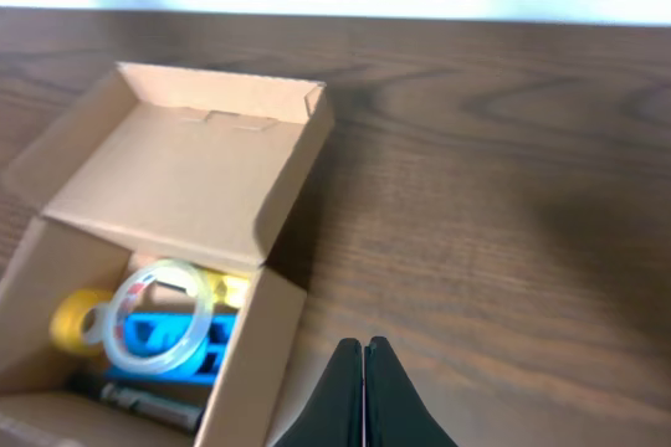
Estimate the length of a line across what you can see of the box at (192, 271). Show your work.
Actual size ≈ 20.4 cm
Edge pixels: (20, 244), (300, 288)
Size in pixels = √((300 - 20)² + (288 - 244)²) = 283 px
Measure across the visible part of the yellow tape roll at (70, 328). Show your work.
Actual size ≈ 5.2 cm
Edge pixels: (73, 354), (84, 289)
Size in pixels = √((84 - 73)² + (354 - 289)²) = 66 px
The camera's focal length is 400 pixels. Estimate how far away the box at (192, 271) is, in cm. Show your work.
Depth = focal length · actual size / size in pixels = 400 · 20.4 / 283 = 28.8 cm
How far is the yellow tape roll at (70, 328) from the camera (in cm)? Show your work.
Depth = focal length · actual size / size in pixels = 400 · 5.2 / 66 = 31.5 cm
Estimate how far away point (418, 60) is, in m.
0.404
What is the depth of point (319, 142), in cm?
31.0
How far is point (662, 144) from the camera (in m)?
0.332
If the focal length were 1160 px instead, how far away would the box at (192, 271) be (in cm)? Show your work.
Depth = focal length · actual size / size in pixels = 1160 · 20.4 / 283 = 83.6 cm
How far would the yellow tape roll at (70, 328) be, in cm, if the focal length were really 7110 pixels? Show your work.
Depth = focal length · actual size / size in pixels = 7110 · 5.2 / 66 = 560.2 cm
